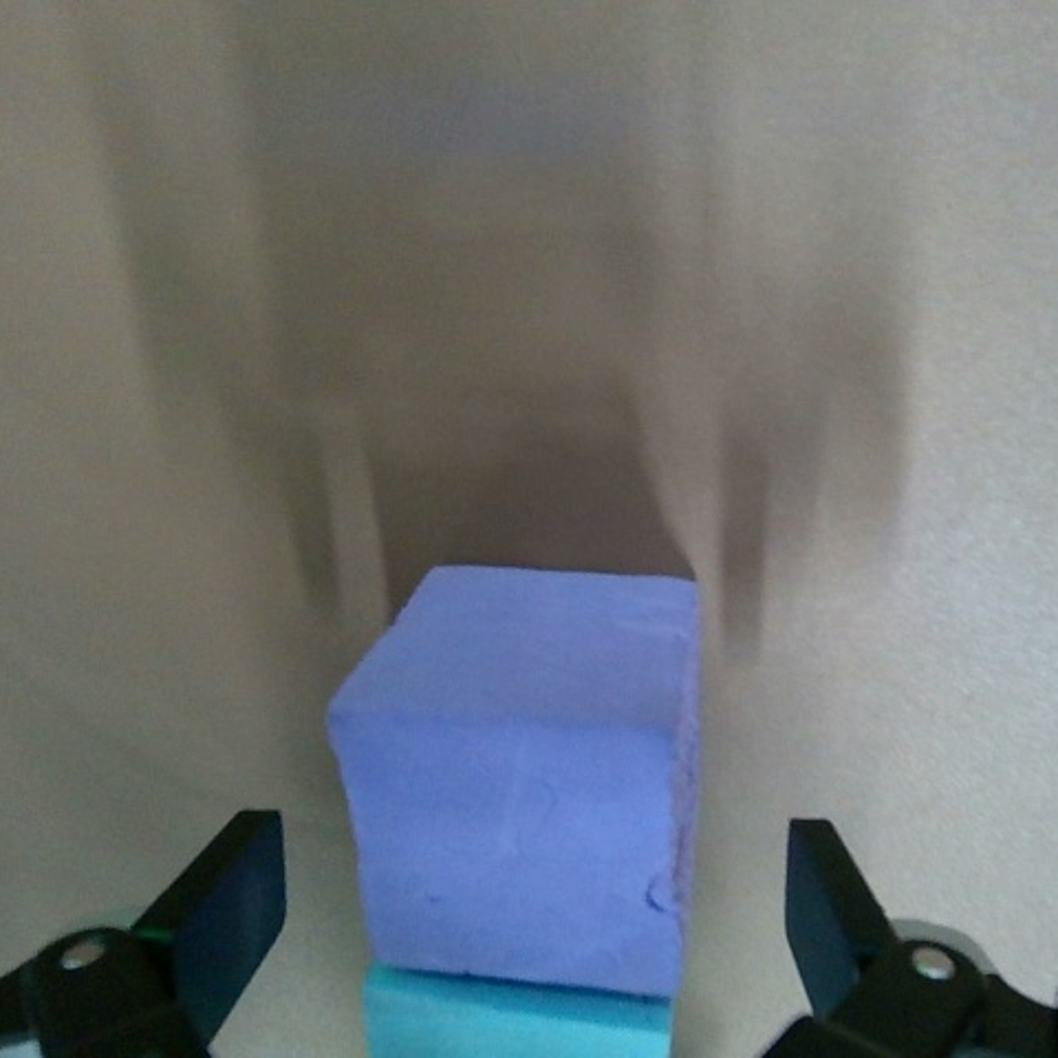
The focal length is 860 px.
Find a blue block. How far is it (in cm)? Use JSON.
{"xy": [512, 732], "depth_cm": 13.6}
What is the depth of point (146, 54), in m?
0.17
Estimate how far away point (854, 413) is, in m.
0.16
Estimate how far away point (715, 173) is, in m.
0.15
